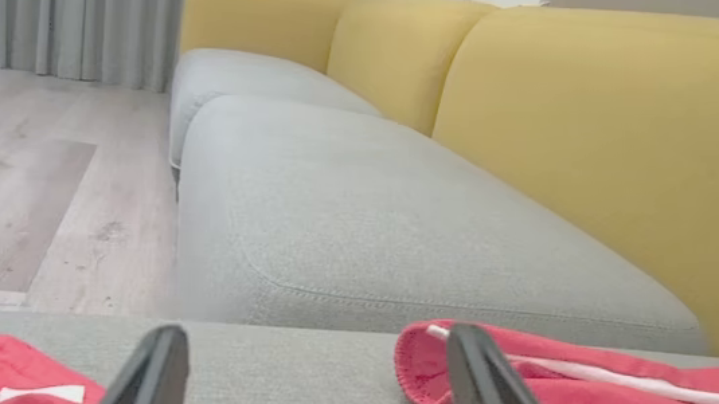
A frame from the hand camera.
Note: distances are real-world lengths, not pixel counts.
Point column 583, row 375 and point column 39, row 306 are 1.0 m apart.
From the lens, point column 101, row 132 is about 2.4 m away.
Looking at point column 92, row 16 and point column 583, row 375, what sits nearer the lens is point column 583, row 375.
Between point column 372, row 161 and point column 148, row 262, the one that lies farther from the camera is point column 148, row 262.
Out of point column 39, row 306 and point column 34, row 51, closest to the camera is point column 39, row 306.
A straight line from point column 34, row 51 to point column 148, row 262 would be 2.4 m long.
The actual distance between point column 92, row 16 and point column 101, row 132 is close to 1.2 m.
